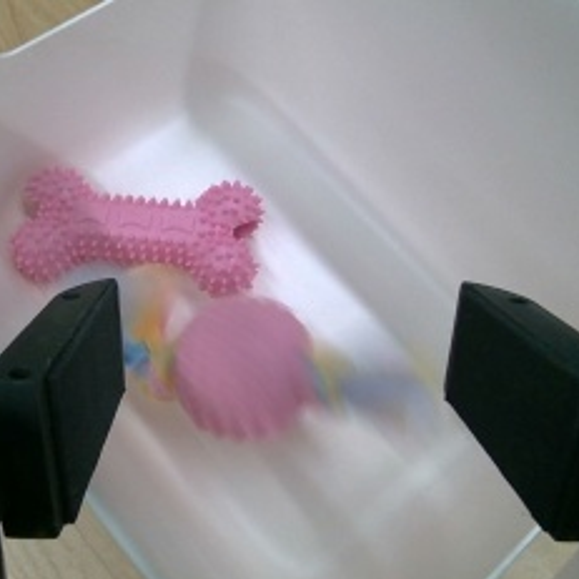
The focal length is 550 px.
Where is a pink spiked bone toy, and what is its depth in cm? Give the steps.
Location: (131, 231)
Edges: (22, 223), (249, 239)
Apparent size = sqrt((249 - 22)**2 + (239 - 223)**2) = 228 px
Physical size ~ 10.8 cm
Distance = focal length * physical size / apparent size = 550 * 10.8 / 228 = 26.1 cm
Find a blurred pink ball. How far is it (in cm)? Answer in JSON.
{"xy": [244, 367], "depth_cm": 21.4}
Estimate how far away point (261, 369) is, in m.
0.213
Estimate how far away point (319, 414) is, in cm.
25.3
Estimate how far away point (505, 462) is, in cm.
8.4
